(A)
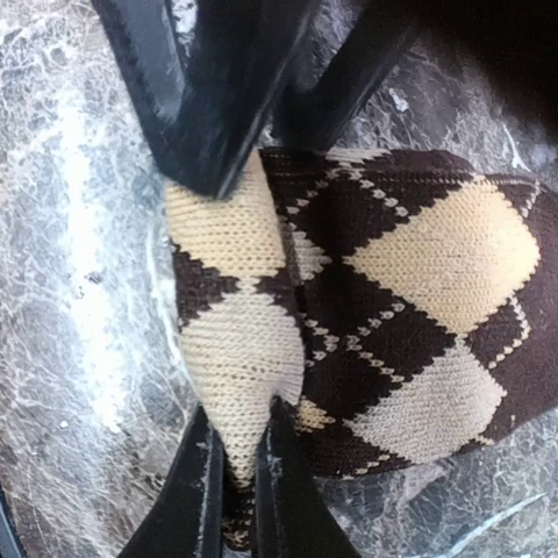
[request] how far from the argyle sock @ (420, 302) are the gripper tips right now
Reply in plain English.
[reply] The argyle sock @ (420, 302) sits 4.8 cm from the gripper's fingertips.
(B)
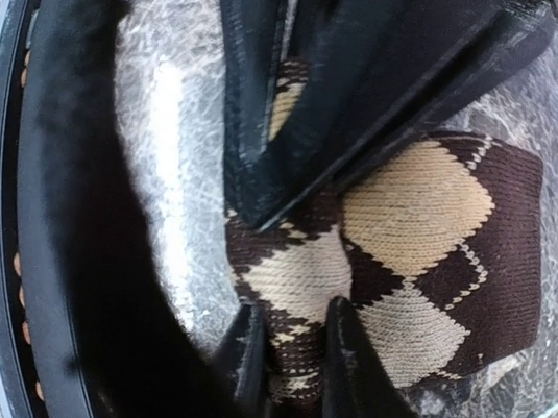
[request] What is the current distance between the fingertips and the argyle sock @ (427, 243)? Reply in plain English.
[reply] Straight-line range from the fingertips to the argyle sock @ (427, 243): 3.7 cm.
